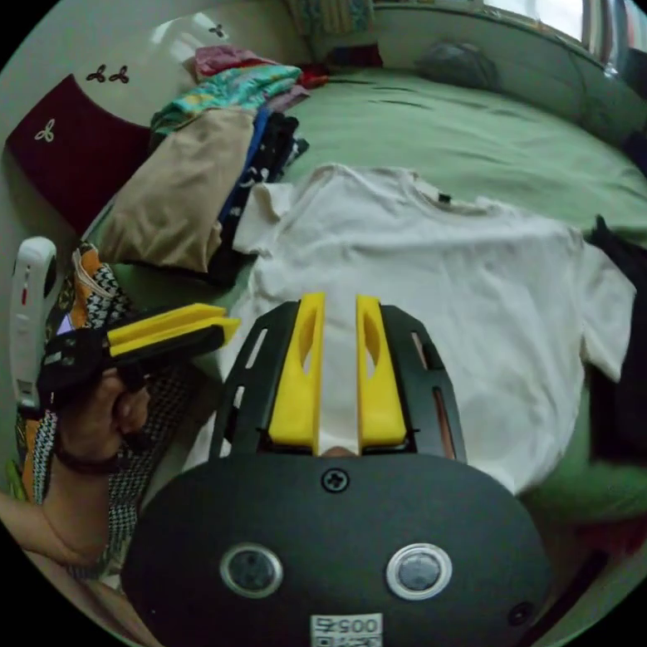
Operator: which one is more distant the spot at (249, 194) or the spot at (448, 260)
Robot: The spot at (249, 194)
Operator: camera to the spot at (189, 144) distance pls
Use inches. Roughly is fine. Spell it out.
Robot: Twelve inches
Operator: Tell me by how much the spot at (187, 398) is farther from the camera than the spot at (468, 156). Use inches. Roughly is fine. Spell it out.
Robot: Fifteen inches
Operator: The spot at (424, 181) is how far from the camera? Use inches. Roughly is fine. Spell it out.
Robot: Thirteen inches
Operator: Tell me the distance from the camera to the spot at (464, 198). Use inches. Roughly is fine. Spell it out.
Robot: Twelve inches
Operator: Could you work out the distance between the spot at (448, 260) and the spot at (187, 398)? Use inches. Roughly is fine. Spell it out.
Robot: Thirty-five inches
Operator: Estimate, in the real 3D scene, the distance from the spot at (249, 194) to the spot at (189, 144). Use inches. Roughly is fine. Spell it out.
Robot: Seven inches
